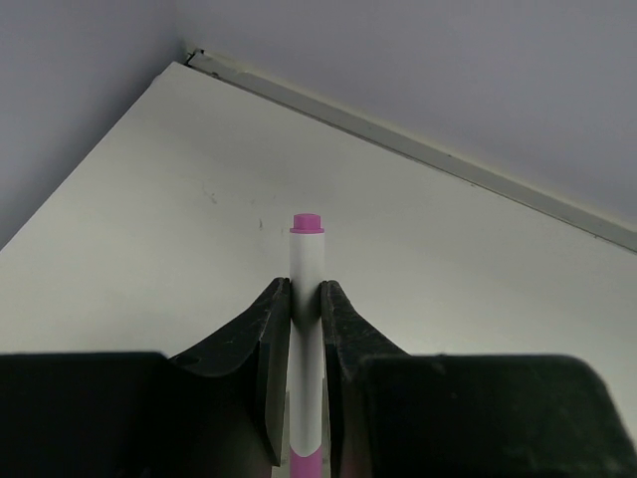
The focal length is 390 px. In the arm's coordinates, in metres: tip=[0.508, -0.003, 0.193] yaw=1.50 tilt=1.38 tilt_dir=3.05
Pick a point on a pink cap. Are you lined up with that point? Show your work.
Pink cap: at (308, 223)
Spot straight below the gripper: (306, 287)
Gap right in the image ≈ -0.001 m
Gap up in the image ≈ 0.016 m
Image right, in the arm's axes = (cos(yaw), sin(yaw)) = (cos(1.50), sin(1.50)) = (0.071, 0.997)
Image up, in the arm's axes = (-sin(yaw), cos(yaw)) = (-0.997, 0.071)
Move = gap right * image right + gap up * image up = -0.001 * (0.071, 0.997) + 0.016 * (-0.997, 0.071) = (-0.016, 0.000) m
Goal = tip + move = (0.508, -0.003) + (-0.016, 0.000) = (0.492, -0.003) m
Length of the move = sqrt((-0.016)^2 + 0.000^2) = 0.016 m
Lined up (within 0.02 m)? 0.016 < 0.02, so yes
